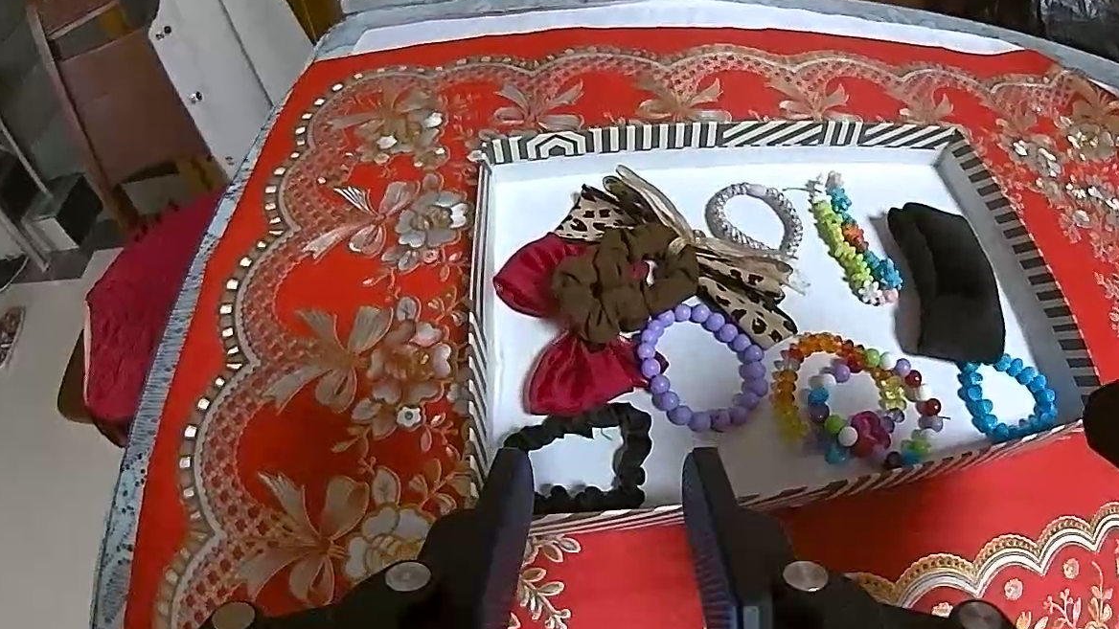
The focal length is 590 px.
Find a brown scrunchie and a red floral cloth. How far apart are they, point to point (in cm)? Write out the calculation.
Brown scrunchie: pixel (601, 291), depth ~ 28.5 cm
Red floral cloth: pixel (308, 464), depth ~ 26.6 cm
Gap in the image plane ~ 17.3 cm
Depth gap = 28.5 - 26.6 = 1.9 cm
Distance = sqrt(gap in the image plane**2 + depth gap**2) = sqrt(17.3**2 + 1.9**2) = 17.4 cm
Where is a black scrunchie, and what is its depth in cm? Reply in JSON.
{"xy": [622, 416], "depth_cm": 27.0}
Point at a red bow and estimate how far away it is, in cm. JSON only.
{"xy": [574, 378], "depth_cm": 27.5}
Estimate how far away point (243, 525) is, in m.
0.245
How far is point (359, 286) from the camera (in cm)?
32.8
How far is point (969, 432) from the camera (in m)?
0.267
